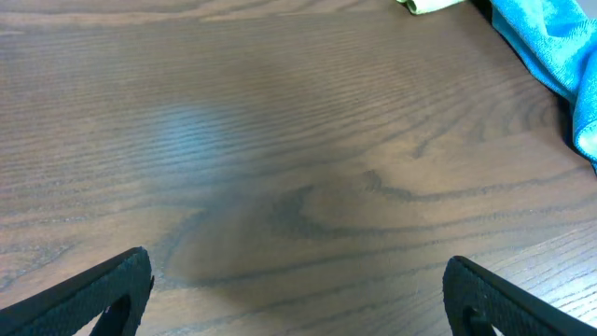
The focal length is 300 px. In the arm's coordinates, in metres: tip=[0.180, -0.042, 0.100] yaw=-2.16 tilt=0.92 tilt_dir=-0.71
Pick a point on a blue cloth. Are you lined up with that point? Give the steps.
Blue cloth: at (548, 29)
Where the gripper would land if lowered straight down: (267, 300)
Offset right in the image: about 0.287 m
Offset up in the image: about 0.271 m
Image right, in the arm's axes = (cos(yaw), sin(yaw)) = (cos(-2.16), sin(-2.16)) = (-0.556, -0.831)
Image up, in the arm's axes = (-sin(yaw), cos(yaw)) = (0.831, -0.556)
Move = offset right * image right + offset up * image up = 0.287 * (-0.556, -0.831) + 0.271 * (0.831, -0.556) = (0.066, -0.389) m
New position = tip + move = (0.180, -0.042) + (0.066, -0.389) = (0.246, -0.431) m
Length of the move = sqrt(0.066^2 + (-0.389)^2) = 0.395 m
Lined up (within 0.02 m)? 0.395 >= 0.02, so no
